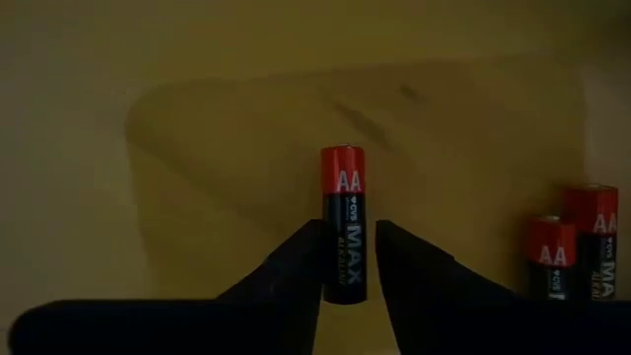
For this image, determine the depth of the spot at pixel [395, 302]. (in millimeters) Format: JSON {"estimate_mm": 87}
How far does the camera sit from the spot at pixel [433, 196] (millimeters)? Format: JSON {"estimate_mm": 122}
I'd like the distance from the camera to the spot at pixel [486, 109]. (in millimeters) Format: JSON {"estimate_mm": 120}
Depth to the spot at pixel [266, 141], please. (in millimeters) Format: JSON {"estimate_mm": 119}
i need the depth for the spot at pixel [330, 88]
(in millimeters) Format: JSON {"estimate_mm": 118}
